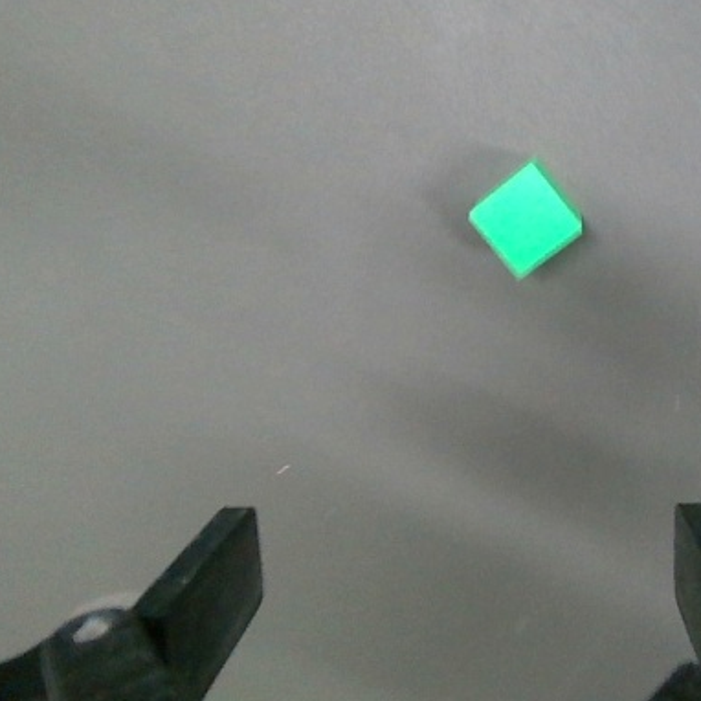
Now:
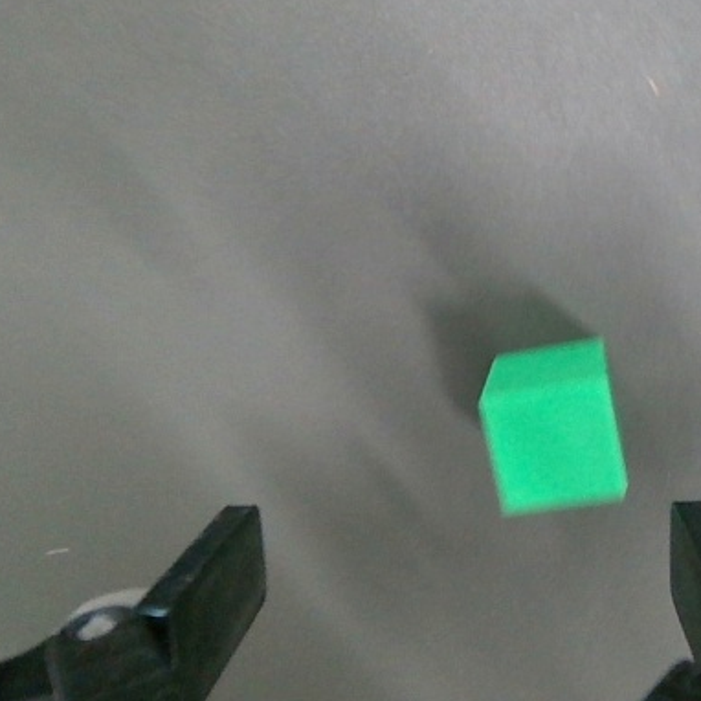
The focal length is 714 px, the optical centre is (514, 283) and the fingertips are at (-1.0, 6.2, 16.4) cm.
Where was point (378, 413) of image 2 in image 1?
[404, 270]
